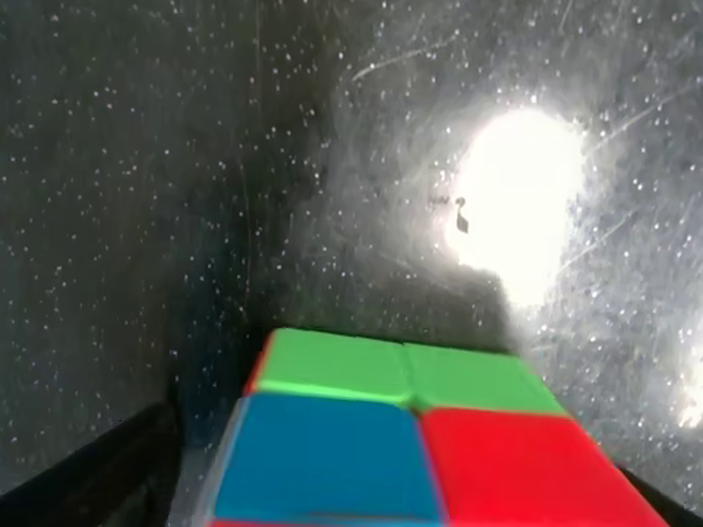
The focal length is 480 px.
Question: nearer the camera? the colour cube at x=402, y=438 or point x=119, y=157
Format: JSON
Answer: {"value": "colour cube at x=402, y=438"}

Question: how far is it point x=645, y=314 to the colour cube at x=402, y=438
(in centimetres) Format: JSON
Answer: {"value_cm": 6}

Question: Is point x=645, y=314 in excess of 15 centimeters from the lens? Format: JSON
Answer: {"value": false}

